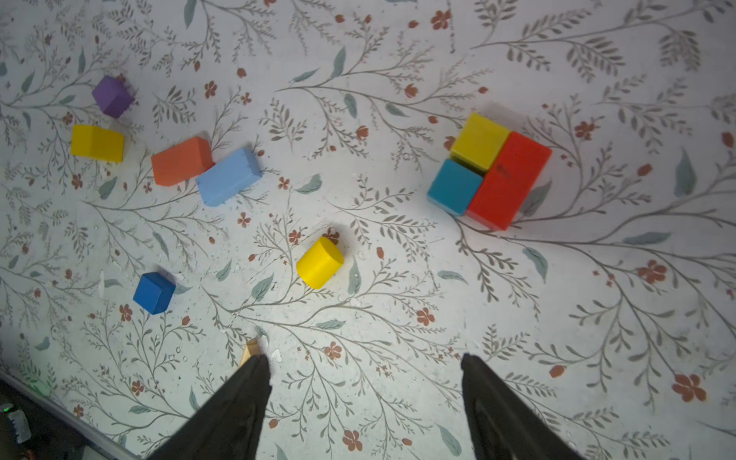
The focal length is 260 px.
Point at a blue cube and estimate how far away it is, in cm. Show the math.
Position in the image: (456, 184)
Edge pixels: (435, 178), (472, 198)
Size in the image = √((472 - 435)² + (198 - 178)²) = 42 px
Actual size ≈ 2.9 cm
Depth = focal length · actual size / size in the image = 260 · 2.9 / 42 = 18.0 cm
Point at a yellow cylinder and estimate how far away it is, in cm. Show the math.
Position in the image: (320, 262)
Edge pixels: (307, 251), (332, 275)
Size in the image = √((332 - 307)² + (275 - 251)²) = 35 px
Actual size ≈ 2.8 cm
Depth = focal length · actual size / size in the image = 260 · 2.8 / 35 = 20.8 cm
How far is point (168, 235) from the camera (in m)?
0.279
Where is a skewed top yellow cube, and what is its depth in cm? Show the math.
Position in the image: (481, 139)
Edge pixels: (460, 133), (498, 154)
Size in the image = √((498 - 460)² + (154 - 133)²) = 43 px
Actual size ≈ 3.0 cm
Depth = focal length · actual size / size in the image = 260 · 3.0 / 43 = 18.1 cm
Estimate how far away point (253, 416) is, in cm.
8.3
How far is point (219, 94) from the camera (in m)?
0.270
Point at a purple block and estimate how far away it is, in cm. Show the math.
Position in the image: (113, 99)
Edge pixels: (100, 109), (122, 84)
Size in the image = √((122 - 100)² + (109 - 84)²) = 33 px
Actual size ≈ 3.5 cm
Depth = focal length · actual size / size in the image = 260 · 3.5 / 33 = 27.6 cm
